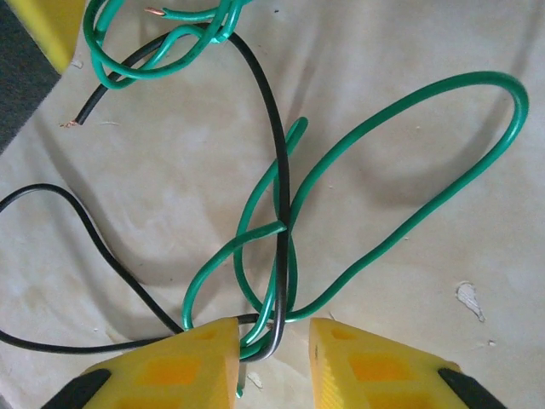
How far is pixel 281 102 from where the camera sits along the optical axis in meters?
0.118

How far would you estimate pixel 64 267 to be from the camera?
158 mm

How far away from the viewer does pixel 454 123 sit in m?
0.100

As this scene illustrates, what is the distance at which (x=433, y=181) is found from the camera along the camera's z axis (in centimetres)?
10.3

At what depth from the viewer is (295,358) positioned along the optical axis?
0.121 metres

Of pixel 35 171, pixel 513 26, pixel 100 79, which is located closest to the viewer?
pixel 513 26

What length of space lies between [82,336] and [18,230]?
2.50 inches

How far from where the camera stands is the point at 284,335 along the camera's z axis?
122 mm

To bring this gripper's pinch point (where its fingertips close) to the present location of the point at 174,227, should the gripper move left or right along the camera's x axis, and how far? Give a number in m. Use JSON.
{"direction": "left", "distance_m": 0.040}

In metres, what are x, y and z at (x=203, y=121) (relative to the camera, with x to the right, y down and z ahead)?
(-0.027, -0.033, 0.128)

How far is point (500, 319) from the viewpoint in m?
0.099

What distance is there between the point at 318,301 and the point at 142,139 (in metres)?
0.095

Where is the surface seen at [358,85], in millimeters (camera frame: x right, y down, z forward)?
(28, -40, 109)

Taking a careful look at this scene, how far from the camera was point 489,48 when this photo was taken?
9.6 cm

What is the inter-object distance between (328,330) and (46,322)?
0.153 m

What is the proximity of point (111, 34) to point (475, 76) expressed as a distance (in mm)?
140

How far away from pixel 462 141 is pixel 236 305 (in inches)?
3.75

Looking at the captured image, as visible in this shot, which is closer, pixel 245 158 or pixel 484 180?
pixel 484 180

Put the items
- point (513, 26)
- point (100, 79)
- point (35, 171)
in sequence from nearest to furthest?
point (513, 26) < point (100, 79) < point (35, 171)

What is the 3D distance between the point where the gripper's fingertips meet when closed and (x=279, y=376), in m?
0.040

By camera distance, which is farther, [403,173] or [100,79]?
[100,79]

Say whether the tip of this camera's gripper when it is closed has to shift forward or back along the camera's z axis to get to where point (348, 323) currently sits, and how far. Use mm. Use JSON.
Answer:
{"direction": "forward", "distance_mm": 21}

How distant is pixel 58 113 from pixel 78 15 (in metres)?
0.094

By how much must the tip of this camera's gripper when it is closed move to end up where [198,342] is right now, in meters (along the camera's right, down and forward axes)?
(-0.017, -0.005, -0.018)

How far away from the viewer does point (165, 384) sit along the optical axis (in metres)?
0.060

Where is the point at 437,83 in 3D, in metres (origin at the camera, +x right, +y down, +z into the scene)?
(0.049, -0.037, 0.100)

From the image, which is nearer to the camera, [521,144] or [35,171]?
[521,144]
